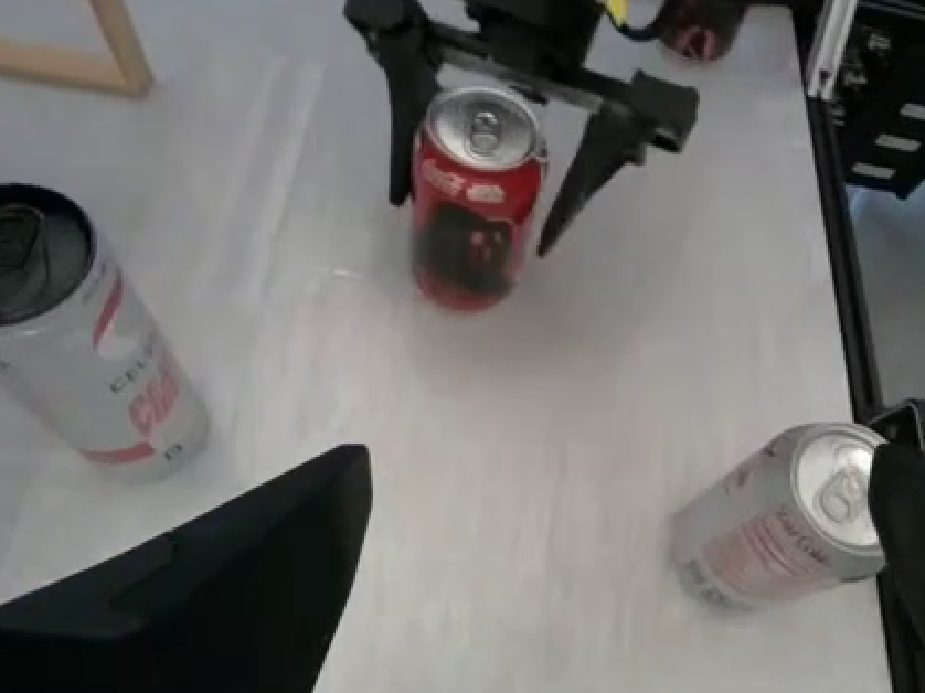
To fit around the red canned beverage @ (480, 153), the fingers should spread six centimetres.
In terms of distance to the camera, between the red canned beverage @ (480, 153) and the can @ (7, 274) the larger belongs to the red canned beverage.
